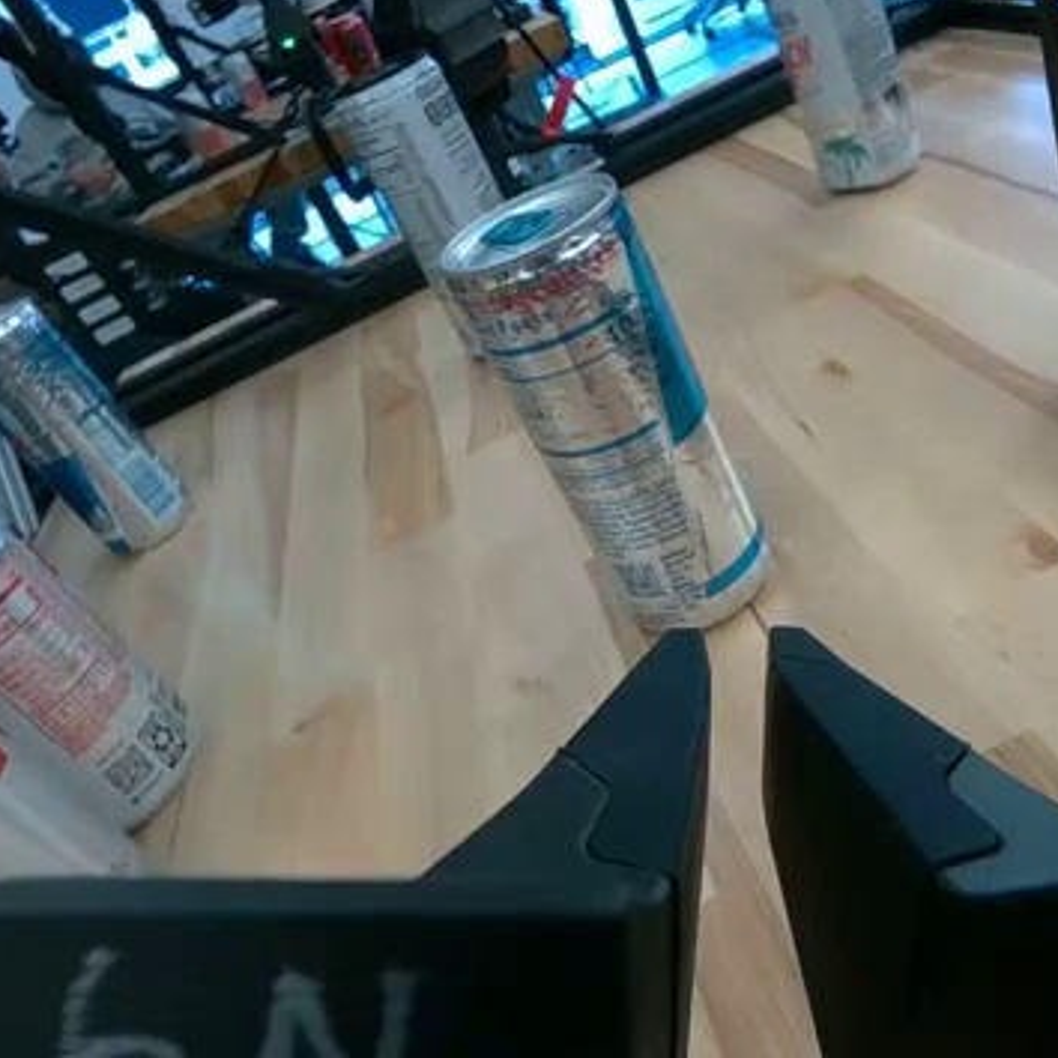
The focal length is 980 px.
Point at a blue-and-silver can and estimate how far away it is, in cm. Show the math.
Location: (7, 357)
Edges: (30, 461), (106, 390)
Apparent size = sqrt((106 - 30)^2 + (461 - 390)^2) = 104 px
True size: about 5.2 cm
Depth = focal length * true size / apparent size = 980 * 5.2 / 104 = 49.0 cm
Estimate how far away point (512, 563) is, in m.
0.37
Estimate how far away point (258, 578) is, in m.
0.43
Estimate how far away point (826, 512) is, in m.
0.30
